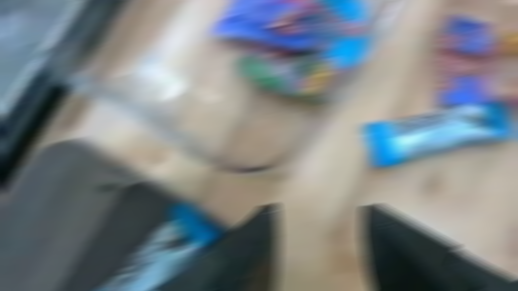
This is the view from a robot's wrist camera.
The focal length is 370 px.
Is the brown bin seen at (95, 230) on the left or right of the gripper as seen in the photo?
left
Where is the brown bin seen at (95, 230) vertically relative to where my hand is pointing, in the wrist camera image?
down by 8.4 cm
